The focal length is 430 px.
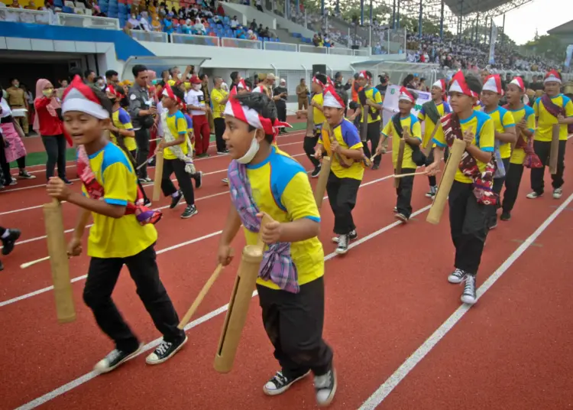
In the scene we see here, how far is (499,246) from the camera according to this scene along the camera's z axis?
5914 millimetres

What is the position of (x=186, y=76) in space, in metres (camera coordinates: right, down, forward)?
(-3.08, -3.93, 13.20)

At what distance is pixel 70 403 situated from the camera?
3086 millimetres

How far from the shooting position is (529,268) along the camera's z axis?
17.1 feet

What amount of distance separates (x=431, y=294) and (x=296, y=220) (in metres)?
2.83

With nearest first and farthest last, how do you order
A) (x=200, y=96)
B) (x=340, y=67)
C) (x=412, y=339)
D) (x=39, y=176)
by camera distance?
(x=412, y=339) → (x=39, y=176) → (x=200, y=96) → (x=340, y=67)

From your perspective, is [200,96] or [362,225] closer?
[362,225]

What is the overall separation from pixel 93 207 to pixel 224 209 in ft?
16.5

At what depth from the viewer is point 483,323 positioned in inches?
158

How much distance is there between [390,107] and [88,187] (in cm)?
1074

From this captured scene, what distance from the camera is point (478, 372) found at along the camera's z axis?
3.33 meters

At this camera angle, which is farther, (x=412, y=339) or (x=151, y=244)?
(x=412, y=339)

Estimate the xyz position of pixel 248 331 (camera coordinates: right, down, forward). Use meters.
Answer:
(-0.34, 1.15, 3.91)

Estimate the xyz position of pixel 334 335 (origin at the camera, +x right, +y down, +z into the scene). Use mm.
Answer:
(427, 1165, 3846)

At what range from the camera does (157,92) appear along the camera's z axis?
9.54 m

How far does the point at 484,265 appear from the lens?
5301 millimetres

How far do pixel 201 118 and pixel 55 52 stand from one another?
27.5 feet

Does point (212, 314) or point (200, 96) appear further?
point (200, 96)

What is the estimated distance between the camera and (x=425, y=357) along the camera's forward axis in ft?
11.6

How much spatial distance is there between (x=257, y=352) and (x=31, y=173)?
9.45m

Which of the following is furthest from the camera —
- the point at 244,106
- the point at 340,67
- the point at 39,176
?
the point at 340,67

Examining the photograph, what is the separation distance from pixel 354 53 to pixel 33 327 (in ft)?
110

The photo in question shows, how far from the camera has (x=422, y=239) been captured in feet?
20.4
